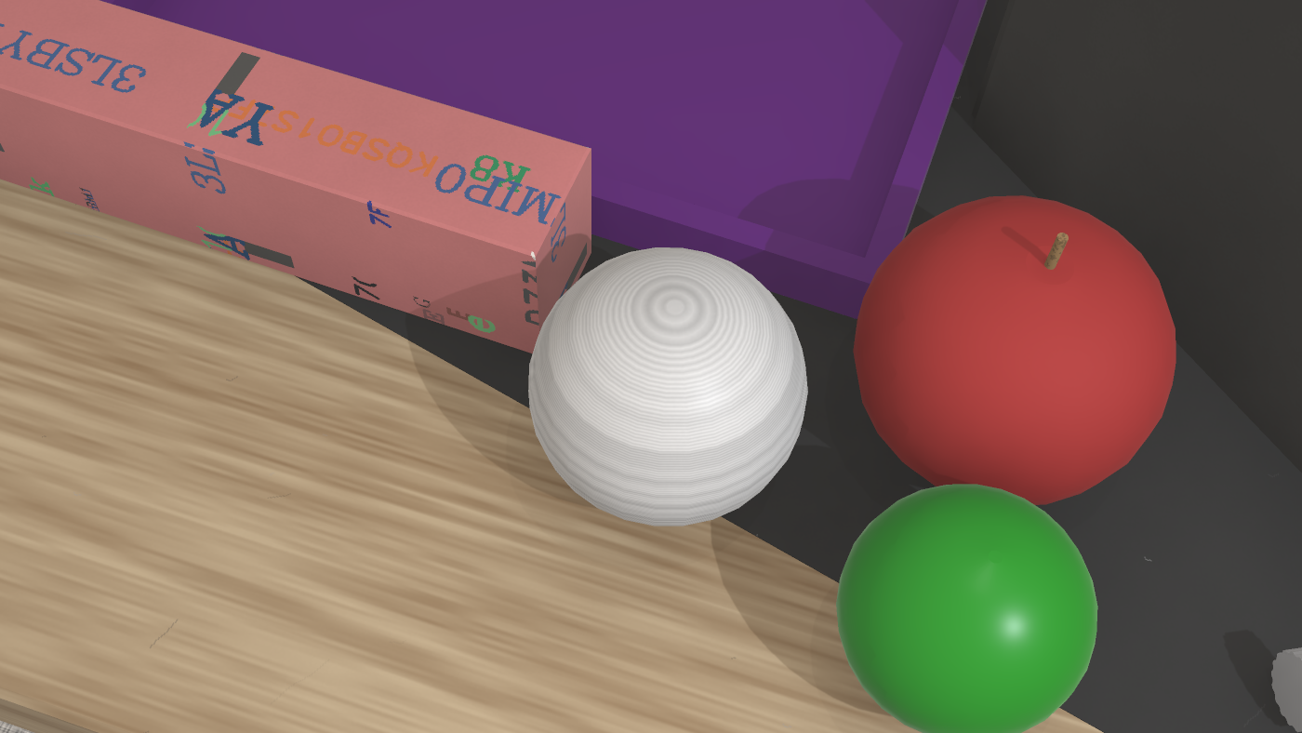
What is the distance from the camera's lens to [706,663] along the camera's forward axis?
1.100 ft

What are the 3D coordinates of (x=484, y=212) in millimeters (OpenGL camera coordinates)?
(-41, 38, -348)

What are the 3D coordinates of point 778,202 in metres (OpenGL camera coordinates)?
(0.037, 0.048, -0.408)

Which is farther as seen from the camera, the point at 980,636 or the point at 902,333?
the point at 902,333

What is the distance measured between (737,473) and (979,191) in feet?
0.49

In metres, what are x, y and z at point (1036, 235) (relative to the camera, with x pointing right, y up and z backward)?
(0.088, 0.030, -0.320)

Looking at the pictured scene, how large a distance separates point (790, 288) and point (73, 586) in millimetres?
200

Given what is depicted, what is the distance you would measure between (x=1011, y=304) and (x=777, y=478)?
0.08m

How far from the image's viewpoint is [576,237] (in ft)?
1.23

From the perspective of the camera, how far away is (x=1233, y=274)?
1.179ft

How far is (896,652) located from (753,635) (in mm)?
53

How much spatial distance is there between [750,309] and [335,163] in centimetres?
11.6

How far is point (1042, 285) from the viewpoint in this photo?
1.024 feet

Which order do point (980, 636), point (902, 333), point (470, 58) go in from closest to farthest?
point (980, 636) → point (902, 333) → point (470, 58)

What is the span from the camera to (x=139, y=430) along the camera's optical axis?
0.36 meters

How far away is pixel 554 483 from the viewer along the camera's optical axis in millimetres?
360

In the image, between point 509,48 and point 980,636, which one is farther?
point 509,48

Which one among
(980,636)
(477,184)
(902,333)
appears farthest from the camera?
(477,184)

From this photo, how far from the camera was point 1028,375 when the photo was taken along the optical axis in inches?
12.13

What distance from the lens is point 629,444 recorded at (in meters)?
0.31

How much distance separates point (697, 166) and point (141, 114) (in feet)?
0.51

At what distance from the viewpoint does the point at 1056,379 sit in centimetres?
30.8
